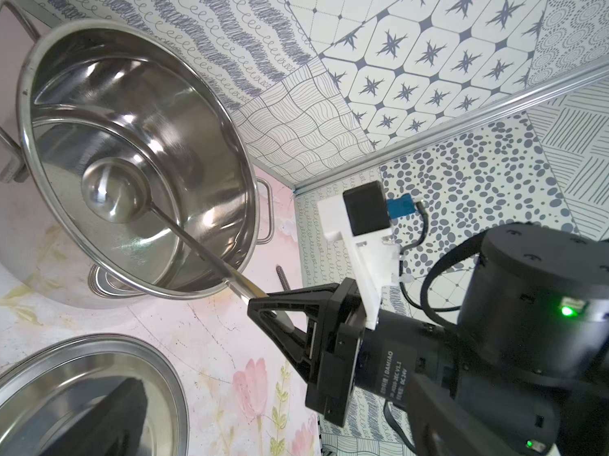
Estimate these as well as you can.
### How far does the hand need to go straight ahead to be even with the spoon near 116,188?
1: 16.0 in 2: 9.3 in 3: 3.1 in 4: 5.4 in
2

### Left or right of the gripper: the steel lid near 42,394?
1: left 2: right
1

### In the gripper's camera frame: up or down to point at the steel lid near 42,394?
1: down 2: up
1

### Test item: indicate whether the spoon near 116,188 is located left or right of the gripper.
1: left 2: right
1

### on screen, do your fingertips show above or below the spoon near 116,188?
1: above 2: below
2

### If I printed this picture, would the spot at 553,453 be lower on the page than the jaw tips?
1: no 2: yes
2

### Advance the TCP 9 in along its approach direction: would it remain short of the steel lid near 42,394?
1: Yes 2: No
2

